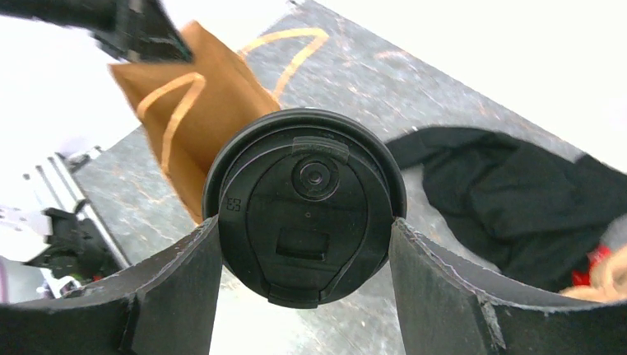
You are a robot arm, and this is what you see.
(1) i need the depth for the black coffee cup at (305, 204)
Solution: Looks like 141mm.
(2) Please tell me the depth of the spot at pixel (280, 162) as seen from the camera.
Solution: 136mm, roughly.
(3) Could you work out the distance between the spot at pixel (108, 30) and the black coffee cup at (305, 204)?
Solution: Somewhere around 316mm.
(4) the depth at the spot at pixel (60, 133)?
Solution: It's 774mm away.
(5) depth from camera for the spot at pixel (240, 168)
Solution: I'd say 136mm.
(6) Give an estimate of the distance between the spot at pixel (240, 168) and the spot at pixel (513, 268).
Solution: Estimated: 501mm.
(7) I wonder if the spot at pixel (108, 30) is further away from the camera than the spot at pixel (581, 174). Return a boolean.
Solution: false
